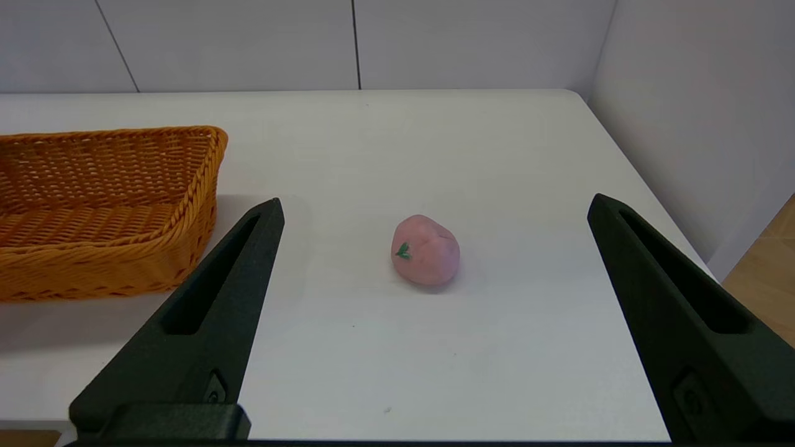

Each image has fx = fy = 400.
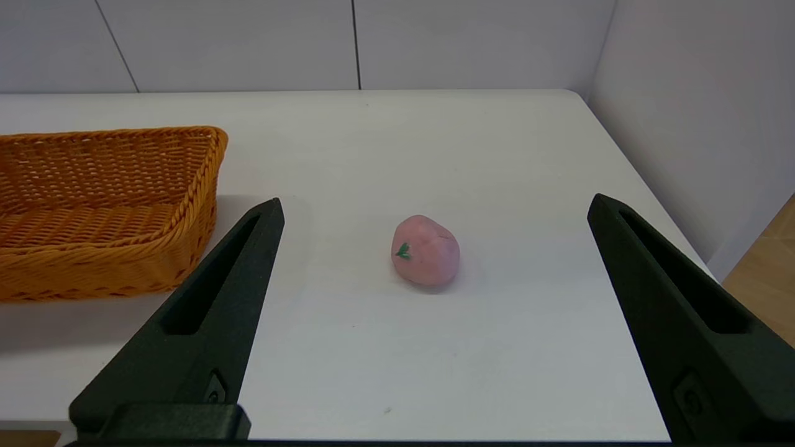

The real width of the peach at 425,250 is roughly 58 mm.
